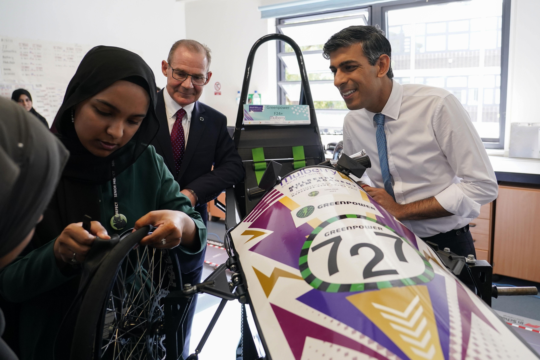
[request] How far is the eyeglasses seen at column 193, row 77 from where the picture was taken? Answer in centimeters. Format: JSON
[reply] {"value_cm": 184.5}
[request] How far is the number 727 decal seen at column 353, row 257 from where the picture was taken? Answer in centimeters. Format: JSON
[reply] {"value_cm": 99.5}
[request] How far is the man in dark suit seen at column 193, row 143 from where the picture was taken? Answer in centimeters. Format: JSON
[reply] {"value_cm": 185.0}
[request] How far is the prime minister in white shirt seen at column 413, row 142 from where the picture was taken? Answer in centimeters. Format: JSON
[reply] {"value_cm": 159.0}
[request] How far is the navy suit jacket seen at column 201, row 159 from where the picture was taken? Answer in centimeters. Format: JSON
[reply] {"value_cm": 186.7}
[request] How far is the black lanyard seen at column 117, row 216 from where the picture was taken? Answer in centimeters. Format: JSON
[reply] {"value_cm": 117.9}
